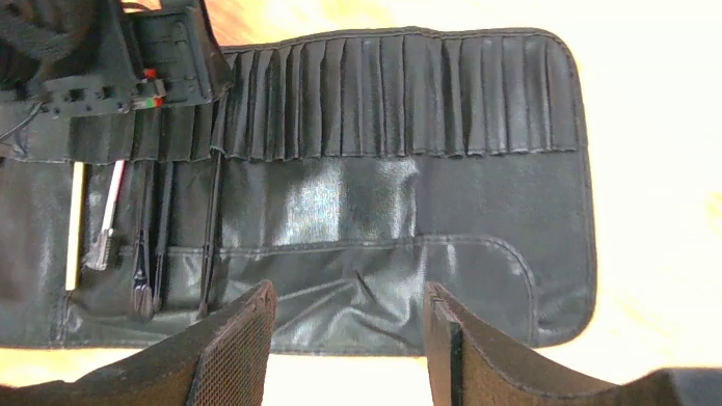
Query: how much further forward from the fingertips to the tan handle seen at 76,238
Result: 125 millimeters.
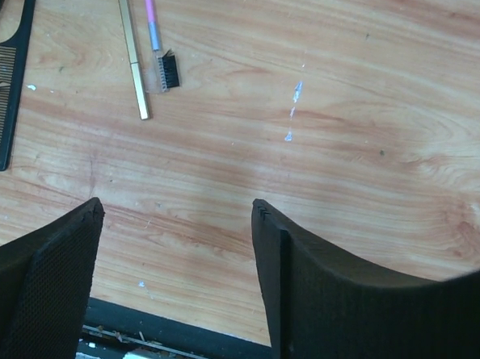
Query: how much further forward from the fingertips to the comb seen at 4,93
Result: 122 millimeters.
